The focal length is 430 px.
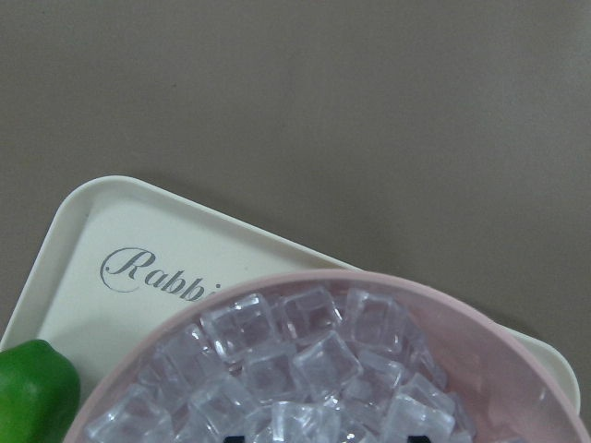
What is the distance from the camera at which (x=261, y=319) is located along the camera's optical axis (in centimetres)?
17.0

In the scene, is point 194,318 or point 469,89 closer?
point 194,318

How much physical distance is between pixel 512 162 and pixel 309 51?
0.137 m

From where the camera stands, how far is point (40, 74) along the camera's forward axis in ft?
0.812

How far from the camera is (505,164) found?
0.837ft

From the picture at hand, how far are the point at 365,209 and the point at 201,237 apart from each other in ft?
0.314

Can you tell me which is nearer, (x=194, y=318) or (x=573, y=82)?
(x=194, y=318)

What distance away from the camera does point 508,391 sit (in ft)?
0.573

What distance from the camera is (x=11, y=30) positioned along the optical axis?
24.8 centimetres

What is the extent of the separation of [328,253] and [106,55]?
0.173 meters

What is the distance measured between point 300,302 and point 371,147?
0.117m

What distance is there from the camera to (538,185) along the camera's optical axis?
0.837 feet

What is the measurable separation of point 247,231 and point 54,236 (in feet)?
0.345

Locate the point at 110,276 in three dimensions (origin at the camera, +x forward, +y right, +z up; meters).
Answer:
(0.242, -0.105, -0.030)

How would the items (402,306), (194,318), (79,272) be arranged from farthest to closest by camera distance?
(79,272), (402,306), (194,318)

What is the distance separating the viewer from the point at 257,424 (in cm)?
16.6

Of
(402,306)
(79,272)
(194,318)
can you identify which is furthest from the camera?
(79,272)

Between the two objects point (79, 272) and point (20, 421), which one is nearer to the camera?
point (20, 421)

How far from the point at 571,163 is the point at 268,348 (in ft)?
0.700

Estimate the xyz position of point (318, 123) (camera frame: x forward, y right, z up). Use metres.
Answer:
(0.252, 0.013, 0.059)

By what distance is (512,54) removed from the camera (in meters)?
0.258

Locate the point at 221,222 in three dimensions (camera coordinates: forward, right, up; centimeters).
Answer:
(24.3, -4.2, 0.1)

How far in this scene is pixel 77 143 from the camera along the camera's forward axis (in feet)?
0.809
